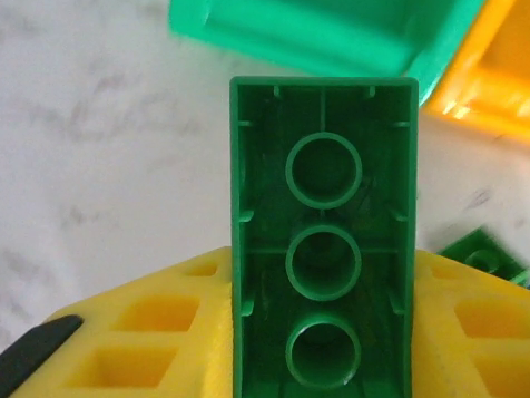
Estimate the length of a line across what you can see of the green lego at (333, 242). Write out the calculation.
True size ~ 3.2 cm
Edges: (233, 242), (413, 242)
Apparent size = 413 - 233 = 180 px
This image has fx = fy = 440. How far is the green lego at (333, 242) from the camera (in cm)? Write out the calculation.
Distance from the camera = focal length * true size / apparent size = 440 * 3.2 / 180 = 7.8 cm
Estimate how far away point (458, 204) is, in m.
0.232
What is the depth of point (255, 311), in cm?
8.8
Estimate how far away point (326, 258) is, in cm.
9.1
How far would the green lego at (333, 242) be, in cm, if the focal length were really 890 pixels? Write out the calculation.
Distance from the camera = focal length * true size / apparent size = 890 * 3.2 / 180 = 15.8 cm
